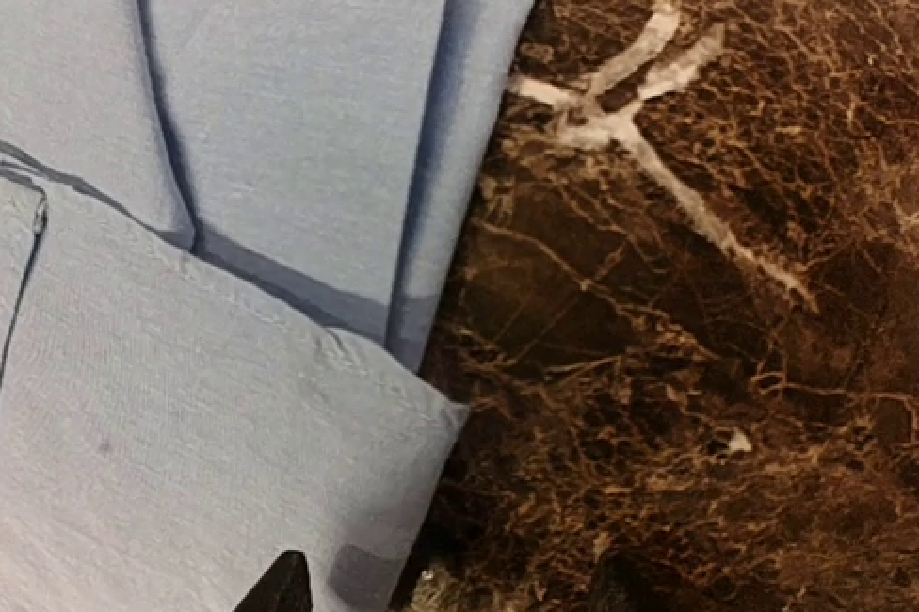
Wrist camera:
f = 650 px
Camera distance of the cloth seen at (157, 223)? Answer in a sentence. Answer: I'd say 122 millimetres.
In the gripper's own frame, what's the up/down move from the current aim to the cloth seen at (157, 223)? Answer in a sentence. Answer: Jog 40 millimetres up.
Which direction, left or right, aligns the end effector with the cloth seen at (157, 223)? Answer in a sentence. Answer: It's left for the cloth seen at (157, 223).
